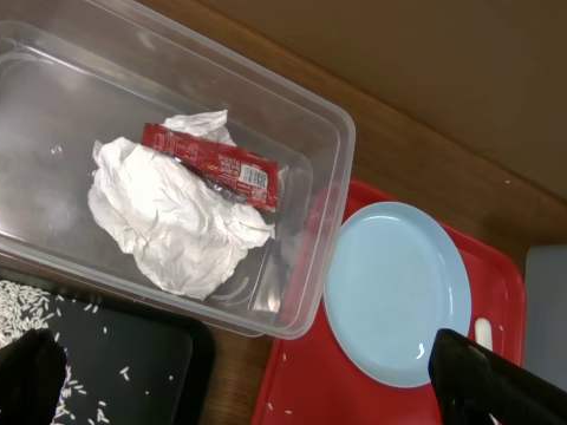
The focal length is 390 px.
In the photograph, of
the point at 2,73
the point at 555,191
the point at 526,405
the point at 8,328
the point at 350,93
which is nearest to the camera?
the point at 526,405

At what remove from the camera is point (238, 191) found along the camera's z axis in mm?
342

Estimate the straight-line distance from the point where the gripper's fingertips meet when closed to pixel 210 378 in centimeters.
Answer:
25.6

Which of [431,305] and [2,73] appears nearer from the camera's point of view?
[2,73]

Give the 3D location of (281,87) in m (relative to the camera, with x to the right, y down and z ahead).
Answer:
(-0.002, -0.097, 0.299)

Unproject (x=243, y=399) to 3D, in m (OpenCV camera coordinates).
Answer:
(-0.035, 0.163, 0.330)

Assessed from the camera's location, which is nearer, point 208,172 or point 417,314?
point 208,172

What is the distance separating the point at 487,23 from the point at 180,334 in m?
0.384

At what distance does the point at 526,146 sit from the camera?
1.632 feet

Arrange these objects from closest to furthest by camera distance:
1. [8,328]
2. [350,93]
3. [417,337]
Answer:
[8,328]
[417,337]
[350,93]

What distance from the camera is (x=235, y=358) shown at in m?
0.334

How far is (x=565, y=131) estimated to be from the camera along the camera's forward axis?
0.461m

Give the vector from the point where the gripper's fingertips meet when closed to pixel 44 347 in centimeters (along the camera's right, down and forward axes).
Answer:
(-4.5, -0.3, -1.2)

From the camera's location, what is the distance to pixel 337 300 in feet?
1.261

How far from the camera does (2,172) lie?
28.3 centimetres

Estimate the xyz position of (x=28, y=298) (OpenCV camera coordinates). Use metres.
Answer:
(-0.194, 0.065, 0.274)

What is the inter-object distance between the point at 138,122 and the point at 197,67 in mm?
79

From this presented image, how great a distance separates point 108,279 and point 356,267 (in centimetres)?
25.6

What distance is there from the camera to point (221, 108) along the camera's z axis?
352 mm

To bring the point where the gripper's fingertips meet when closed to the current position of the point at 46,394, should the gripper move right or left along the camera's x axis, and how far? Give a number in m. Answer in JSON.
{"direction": "left", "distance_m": 0.045}

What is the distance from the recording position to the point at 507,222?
52.1 cm

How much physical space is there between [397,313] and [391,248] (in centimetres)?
6.8

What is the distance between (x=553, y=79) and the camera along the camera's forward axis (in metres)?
0.399

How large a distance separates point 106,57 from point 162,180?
0.126 m

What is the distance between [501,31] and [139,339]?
41.4 cm

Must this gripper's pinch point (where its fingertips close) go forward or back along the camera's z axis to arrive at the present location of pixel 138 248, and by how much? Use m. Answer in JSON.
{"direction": "forward", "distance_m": 0.202}

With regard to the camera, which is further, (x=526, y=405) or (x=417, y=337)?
(x=417, y=337)
